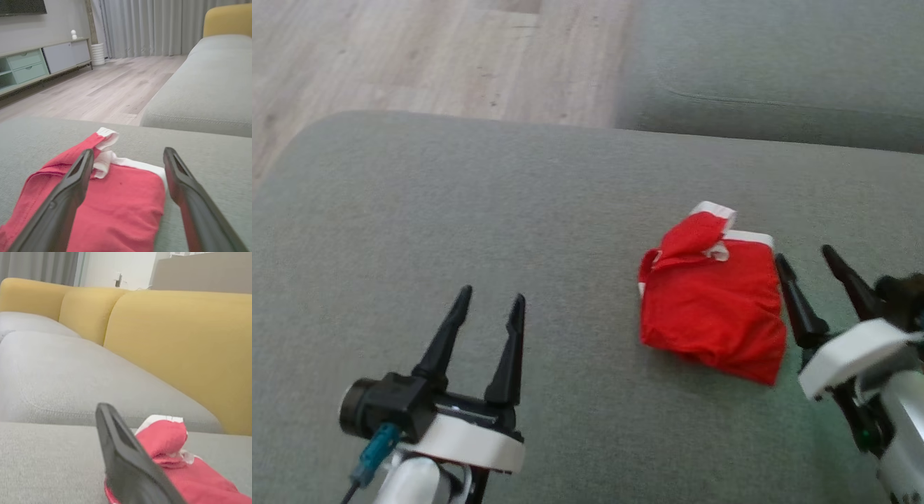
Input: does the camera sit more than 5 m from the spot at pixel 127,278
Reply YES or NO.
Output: NO
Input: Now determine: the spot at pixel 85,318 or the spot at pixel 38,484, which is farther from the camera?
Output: the spot at pixel 85,318
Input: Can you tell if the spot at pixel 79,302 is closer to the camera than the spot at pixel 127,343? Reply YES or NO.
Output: NO
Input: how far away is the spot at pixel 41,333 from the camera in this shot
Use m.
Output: 1.48 m
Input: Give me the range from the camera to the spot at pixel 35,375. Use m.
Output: 0.79 m
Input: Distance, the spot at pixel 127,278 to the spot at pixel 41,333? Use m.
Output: 1.05 m
